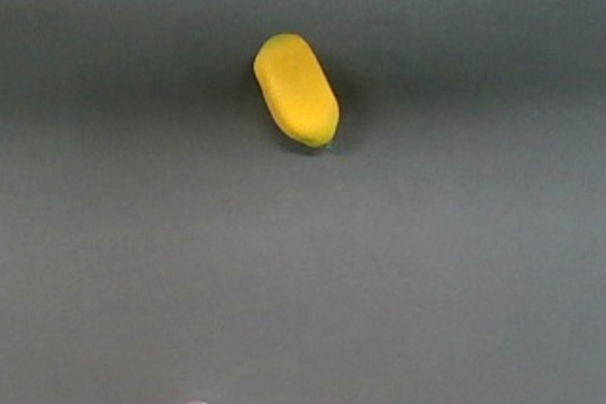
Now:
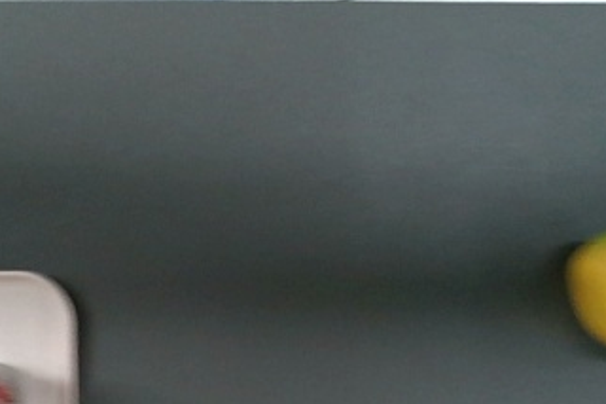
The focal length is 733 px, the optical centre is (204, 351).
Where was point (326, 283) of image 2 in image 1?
[55, 95]
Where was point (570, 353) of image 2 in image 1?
[264, 145]
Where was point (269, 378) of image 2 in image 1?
[13, 177]
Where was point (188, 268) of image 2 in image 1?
out of view
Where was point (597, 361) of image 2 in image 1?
[287, 151]
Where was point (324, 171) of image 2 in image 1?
out of view
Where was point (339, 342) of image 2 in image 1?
[69, 144]
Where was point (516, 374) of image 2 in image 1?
[218, 165]
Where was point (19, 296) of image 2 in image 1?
out of view
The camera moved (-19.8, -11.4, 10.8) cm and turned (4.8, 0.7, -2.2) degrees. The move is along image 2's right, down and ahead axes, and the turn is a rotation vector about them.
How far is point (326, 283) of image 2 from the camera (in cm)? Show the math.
Same point in image 1: (55, 95)
Lens distortion: small
Corrected for the turn = (55, 95) rotated by (-4.8, -0.7, 2.2) degrees = (58, 156)
Disparity in x = 58 - 326 = -268 px
Pixels from centre = 58 - 204 = -146 px
Depth = (focal length * move right - pixels from centre * move ahead) / disparity = (733 * (-19.8) - (-146) * 10.8) / (-268) = (-14513.4 - (-1576.8)) / (-268) = -12936.6 / (-268) = 48.3 cm
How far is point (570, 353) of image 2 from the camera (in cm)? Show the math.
Same point in image 1: (264, 145)
Lens distortion: small
Corrected for the turn = (264, 145) rotated by (-4.8, -0.7, 2.2) degrees = (260, 212)
Disparity in x = 260 - 570 = -310 px
Pixels from centre = 260 - 204 = 56 px
Depth = (focal length * move right - pixels from centre * move ahead) / disparity = (733 * (-19.8) - 56 * 10.8) / (-310) = (-14513.4 - 604.8) / (-310) = -15118.2 / (-310) = 48.8 cm
